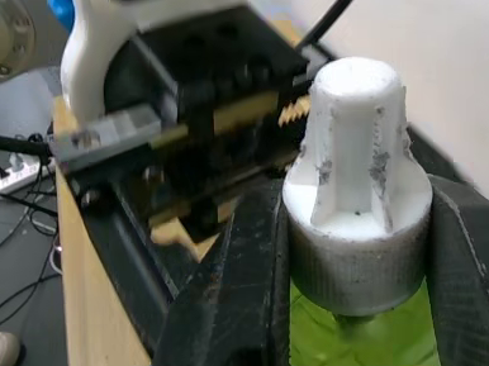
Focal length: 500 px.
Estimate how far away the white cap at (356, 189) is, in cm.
8.4
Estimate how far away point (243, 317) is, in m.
0.062
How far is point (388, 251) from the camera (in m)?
0.078
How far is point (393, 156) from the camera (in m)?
0.078
